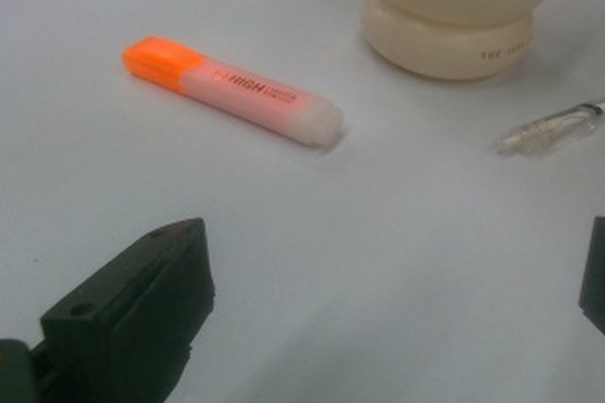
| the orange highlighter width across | 2 centimeters. |
